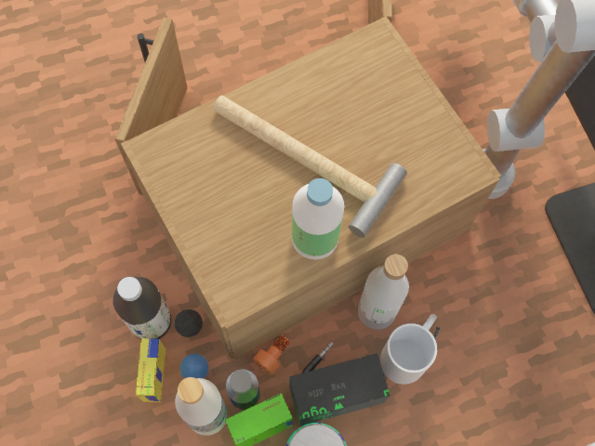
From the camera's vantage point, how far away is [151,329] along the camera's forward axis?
1.147 metres

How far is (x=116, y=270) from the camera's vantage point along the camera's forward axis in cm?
125.0

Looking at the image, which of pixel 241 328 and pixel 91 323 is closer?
pixel 241 328

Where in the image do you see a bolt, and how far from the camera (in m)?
[271, 356], 1.167 m

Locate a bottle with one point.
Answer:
(384, 293)

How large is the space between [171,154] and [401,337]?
44.1 cm

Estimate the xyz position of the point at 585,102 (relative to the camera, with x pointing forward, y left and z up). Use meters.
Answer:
(1.230, -0.450, 0.188)

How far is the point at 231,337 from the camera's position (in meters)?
1.069

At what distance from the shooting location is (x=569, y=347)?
3.992 feet

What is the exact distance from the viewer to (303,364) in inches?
47.29

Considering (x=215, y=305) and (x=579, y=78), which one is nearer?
(x=215, y=305)

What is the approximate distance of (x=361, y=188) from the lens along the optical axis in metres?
1.060

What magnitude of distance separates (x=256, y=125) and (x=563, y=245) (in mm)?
545

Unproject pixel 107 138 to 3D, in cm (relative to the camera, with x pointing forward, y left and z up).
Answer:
(133.4, 32.2, 14.3)

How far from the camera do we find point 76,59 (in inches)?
54.70

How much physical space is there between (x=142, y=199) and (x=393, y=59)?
0.465 m

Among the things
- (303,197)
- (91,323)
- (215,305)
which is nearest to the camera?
(303,197)

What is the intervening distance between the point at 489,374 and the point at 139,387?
52.3cm

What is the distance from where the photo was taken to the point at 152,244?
49.88 inches
